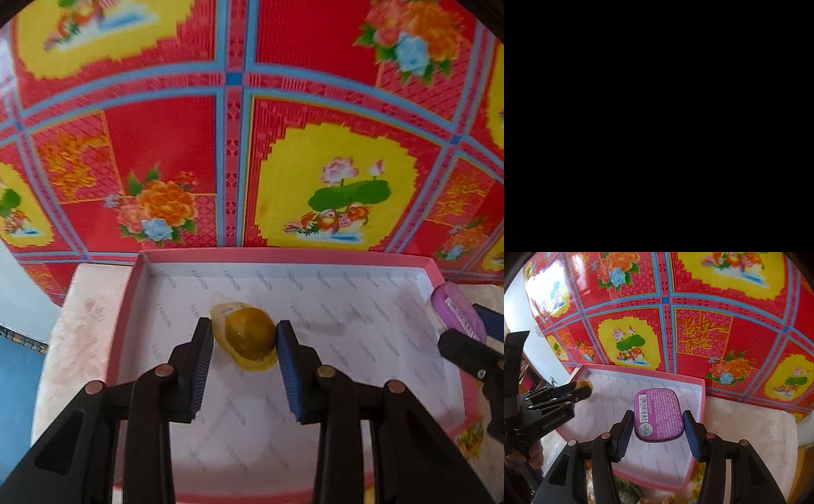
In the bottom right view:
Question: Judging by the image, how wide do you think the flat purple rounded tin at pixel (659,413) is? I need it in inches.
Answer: About 1.8 in.

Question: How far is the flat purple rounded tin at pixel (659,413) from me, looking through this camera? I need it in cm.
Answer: Maybe 11.0 cm.

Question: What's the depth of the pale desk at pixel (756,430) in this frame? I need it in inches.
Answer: Looks like 5.7 in.

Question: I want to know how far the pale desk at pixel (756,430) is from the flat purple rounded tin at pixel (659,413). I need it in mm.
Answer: approx 181 mm

